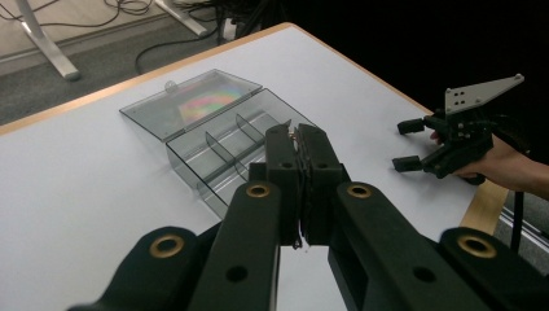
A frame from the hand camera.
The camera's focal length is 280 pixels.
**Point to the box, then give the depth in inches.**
[223, 147], 14.9 inches

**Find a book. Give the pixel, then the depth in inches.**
This image doesn't seem to have a book in it.

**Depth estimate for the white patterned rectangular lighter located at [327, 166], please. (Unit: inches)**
I can't find the white patterned rectangular lighter in this picture.

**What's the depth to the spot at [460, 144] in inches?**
The camera is 15.3 inches from the spot at [460, 144].

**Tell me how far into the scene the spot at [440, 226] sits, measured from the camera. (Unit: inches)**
Its depth is about 15.6 inches.

